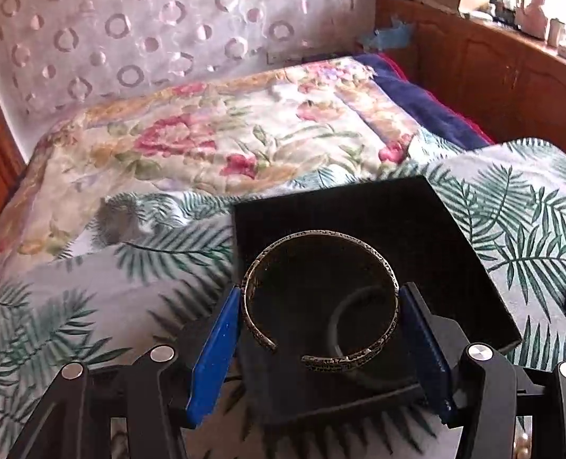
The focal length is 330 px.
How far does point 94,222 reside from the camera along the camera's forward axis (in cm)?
68.1

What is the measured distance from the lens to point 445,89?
1.46 m

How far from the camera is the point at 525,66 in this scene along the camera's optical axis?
37.06 inches

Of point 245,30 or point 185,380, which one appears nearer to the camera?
point 185,380

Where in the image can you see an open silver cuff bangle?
(319, 298)

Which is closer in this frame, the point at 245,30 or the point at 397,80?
the point at 397,80

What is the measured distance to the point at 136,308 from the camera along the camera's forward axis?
218 mm

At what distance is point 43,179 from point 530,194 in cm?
110.5

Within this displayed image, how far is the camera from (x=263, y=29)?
168.5 cm

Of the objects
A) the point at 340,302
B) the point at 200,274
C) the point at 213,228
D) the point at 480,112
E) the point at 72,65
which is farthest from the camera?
the point at 72,65

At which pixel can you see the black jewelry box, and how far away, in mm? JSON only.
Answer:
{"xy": [449, 240], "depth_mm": 177}

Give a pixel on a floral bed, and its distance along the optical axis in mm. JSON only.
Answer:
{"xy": [226, 134], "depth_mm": 913}

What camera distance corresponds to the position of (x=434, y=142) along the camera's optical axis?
79.7cm

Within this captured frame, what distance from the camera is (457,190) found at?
26.9 centimetres

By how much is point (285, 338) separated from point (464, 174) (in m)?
0.23

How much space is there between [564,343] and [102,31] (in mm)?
2093

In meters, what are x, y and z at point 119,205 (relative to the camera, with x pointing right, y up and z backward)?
(-0.380, 0.050, -0.684)

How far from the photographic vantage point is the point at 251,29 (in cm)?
167.1

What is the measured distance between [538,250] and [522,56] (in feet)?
4.20

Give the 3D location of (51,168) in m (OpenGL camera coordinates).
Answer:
(-0.727, 0.170, -0.810)
